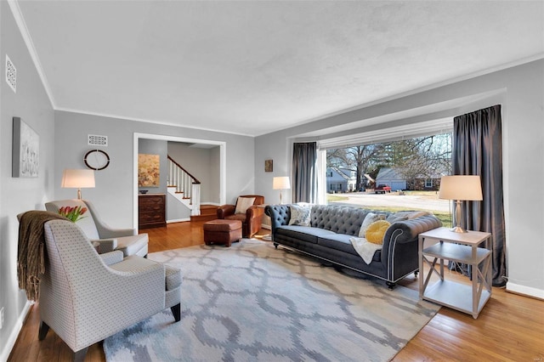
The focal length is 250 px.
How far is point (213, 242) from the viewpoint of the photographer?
4895 mm

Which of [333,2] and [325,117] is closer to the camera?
[333,2]

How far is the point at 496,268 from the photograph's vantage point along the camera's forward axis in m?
2.99

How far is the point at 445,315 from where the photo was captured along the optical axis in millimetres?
2383

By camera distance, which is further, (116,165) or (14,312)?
(116,165)

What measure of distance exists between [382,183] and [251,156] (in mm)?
3474

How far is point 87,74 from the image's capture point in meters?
3.00

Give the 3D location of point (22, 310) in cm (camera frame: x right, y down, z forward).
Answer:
(-223, 116, 227)

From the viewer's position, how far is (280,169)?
6.07m

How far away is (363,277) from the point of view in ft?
10.8

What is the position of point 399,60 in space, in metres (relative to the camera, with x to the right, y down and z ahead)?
(1.33, -1.26, 2.66)

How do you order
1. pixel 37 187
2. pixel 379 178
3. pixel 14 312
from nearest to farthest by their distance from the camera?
pixel 14 312 < pixel 37 187 < pixel 379 178

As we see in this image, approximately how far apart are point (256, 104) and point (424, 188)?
3.03 meters

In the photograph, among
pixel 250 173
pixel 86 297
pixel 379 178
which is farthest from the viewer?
pixel 250 173

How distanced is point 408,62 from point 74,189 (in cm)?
544

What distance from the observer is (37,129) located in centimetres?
290

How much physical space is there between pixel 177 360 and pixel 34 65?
3156mm

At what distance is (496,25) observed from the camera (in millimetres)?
2090

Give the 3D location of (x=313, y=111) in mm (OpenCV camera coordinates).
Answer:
(748, -1257, 4617)

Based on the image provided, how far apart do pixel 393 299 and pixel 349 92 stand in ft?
8.74

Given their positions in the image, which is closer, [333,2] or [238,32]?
[333,2]

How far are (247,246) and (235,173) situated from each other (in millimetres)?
2297

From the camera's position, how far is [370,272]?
122 inches
